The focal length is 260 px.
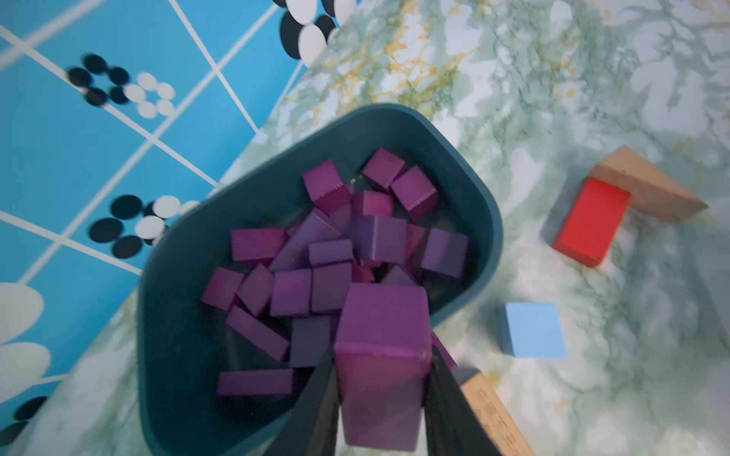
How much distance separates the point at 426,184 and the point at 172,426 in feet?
0.711

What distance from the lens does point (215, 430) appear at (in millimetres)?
154

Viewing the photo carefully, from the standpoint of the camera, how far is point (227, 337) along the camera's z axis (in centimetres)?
21.3

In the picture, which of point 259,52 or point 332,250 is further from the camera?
point 259,52

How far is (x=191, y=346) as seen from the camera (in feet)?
0.611

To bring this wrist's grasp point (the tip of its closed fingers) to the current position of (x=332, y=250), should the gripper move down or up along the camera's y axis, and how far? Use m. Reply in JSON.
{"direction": "up", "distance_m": 0.025}

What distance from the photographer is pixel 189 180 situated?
11.72 inches

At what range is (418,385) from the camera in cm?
8.2

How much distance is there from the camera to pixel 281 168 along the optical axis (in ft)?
0.725

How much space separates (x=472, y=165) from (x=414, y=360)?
0.203 m

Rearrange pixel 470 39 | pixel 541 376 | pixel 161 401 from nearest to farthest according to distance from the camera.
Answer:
pixel 161 401, pixel 541 376, pixel 470 39

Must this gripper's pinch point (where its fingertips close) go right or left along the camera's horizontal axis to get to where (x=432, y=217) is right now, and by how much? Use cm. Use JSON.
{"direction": "right", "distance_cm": 4.9}

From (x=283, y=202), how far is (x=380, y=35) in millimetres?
263

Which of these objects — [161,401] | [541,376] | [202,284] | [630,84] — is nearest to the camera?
[161,401]

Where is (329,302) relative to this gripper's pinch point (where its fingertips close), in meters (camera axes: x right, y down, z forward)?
(-0.033, 0.007, 0.081)

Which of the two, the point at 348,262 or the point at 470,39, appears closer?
the point at 348,262

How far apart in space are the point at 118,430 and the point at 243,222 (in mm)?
186

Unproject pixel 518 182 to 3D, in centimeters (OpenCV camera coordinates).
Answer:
(12.5, -2.5, 22.8)

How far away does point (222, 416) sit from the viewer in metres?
0.166

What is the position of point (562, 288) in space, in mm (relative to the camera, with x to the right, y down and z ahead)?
(137, 52, 189)

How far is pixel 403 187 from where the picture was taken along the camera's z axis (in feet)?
0.701

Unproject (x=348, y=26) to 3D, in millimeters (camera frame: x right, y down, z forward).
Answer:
(-44, -261, 381)

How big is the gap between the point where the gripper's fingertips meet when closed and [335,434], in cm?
2.7

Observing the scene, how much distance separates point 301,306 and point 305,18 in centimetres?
36.7

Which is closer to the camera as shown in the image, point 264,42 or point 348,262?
point 348,262

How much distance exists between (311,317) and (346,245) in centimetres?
5.5

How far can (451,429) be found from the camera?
0.062 metres
